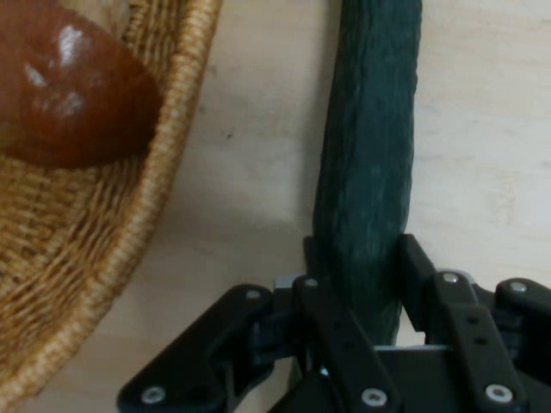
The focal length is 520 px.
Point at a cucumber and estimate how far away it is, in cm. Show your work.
Location: (364, 185)
Opposite edges: (320, 165), (411, 173)
Apparent size = √((411 − 320)² + (173 − 165)²) = 91 px
Physical size ≈ 3.4 cm
Distance = focal length × physical size / apparent size = 520 × 3.4 / 91 = 19.4 cm
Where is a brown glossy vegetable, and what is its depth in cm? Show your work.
Location: (81, 102)
Opposite edges: (80, 17), (80, 166)
Apparent size = 166 − 17 = 149 px
Physical size ≈ 5.1 cm
Distance = focal length × physical size / apparent size = 520 × 5.1 / 149 = 17.8 cm
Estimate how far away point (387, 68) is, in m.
0.198
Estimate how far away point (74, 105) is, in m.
0.171
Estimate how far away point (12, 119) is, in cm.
16.9
